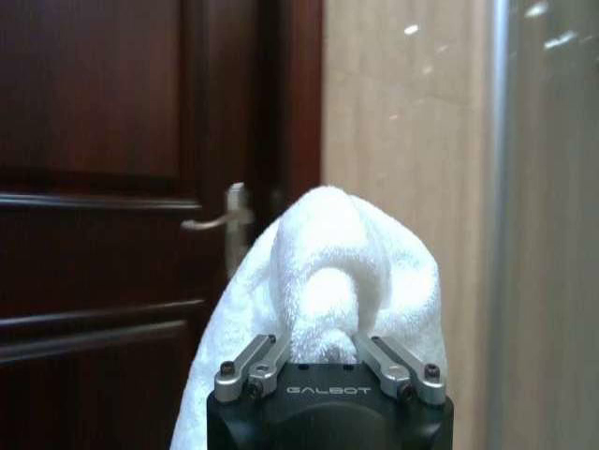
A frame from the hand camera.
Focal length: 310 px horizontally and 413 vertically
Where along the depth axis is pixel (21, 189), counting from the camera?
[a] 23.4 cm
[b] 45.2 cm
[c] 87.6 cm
[b]
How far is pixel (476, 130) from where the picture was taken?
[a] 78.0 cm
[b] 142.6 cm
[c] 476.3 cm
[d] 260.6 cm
[a]
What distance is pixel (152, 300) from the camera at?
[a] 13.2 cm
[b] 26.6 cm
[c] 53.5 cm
[c]
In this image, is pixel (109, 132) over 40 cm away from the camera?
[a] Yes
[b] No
[a]
